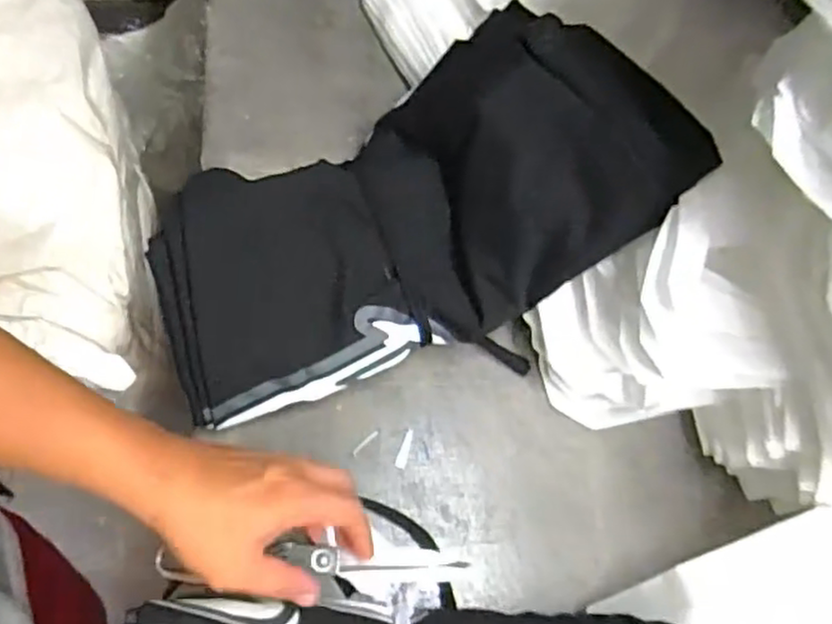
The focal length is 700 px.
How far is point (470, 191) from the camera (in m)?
0.53
